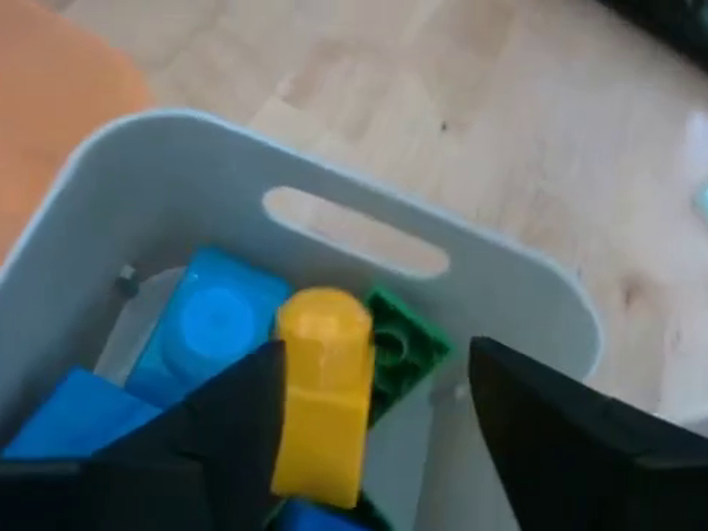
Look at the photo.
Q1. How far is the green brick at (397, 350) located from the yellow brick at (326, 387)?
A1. 1.2 in

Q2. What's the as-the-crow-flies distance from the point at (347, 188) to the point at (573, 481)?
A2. 3.2 in

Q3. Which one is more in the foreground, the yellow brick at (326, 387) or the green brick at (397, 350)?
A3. the yellow brick

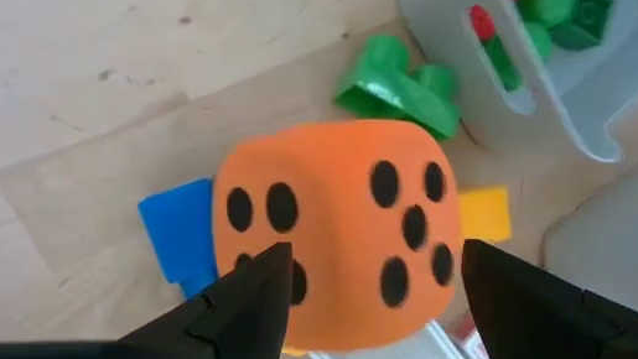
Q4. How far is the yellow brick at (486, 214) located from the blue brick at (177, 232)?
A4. 6.3 in

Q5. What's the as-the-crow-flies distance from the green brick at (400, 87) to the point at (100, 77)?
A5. 5.7 in

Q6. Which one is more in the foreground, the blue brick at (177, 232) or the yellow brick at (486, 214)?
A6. the blue brick

